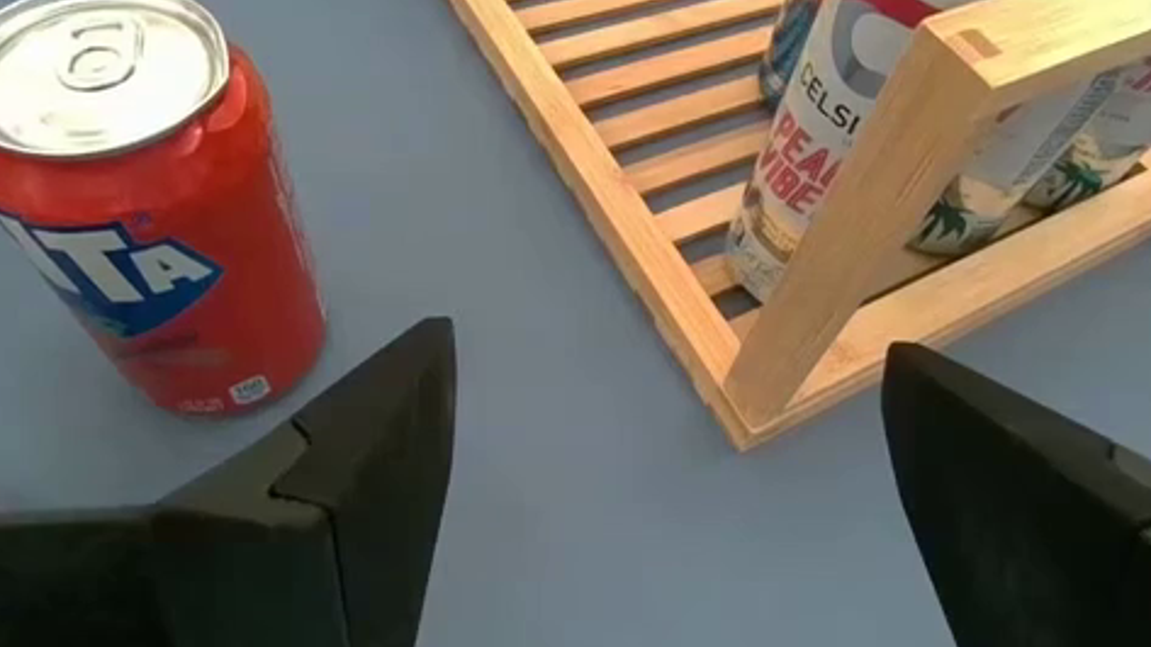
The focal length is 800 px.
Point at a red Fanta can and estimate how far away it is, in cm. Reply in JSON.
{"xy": [137, 195], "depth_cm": 16.4}
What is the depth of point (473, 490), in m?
0.246
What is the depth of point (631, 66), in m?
0.365
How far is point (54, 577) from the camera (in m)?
0.031
